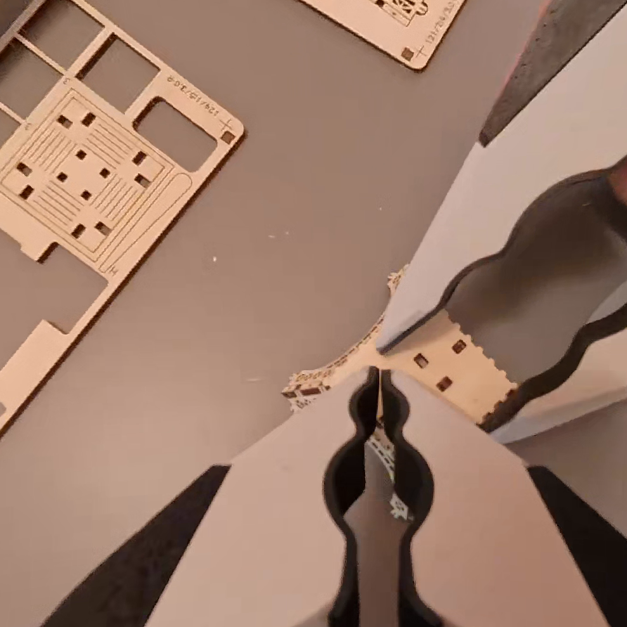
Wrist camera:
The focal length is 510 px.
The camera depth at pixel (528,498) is 8 cm.
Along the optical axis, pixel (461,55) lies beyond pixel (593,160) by 10 cm.
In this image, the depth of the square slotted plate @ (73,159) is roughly 22 cm.
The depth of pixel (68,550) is 19 cm.
